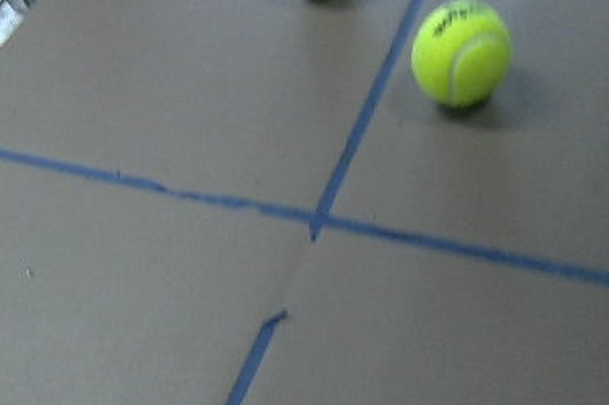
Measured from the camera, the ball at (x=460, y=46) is 51.9 cm away.
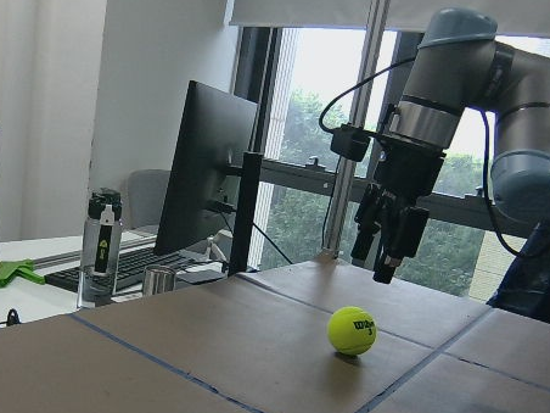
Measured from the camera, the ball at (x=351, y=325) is 77.0 cm away.
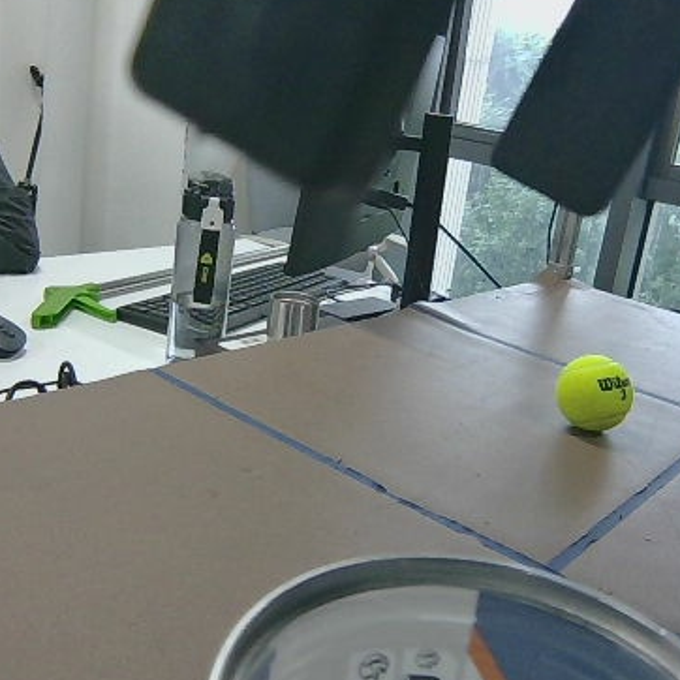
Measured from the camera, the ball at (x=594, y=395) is 75.8 cm away.
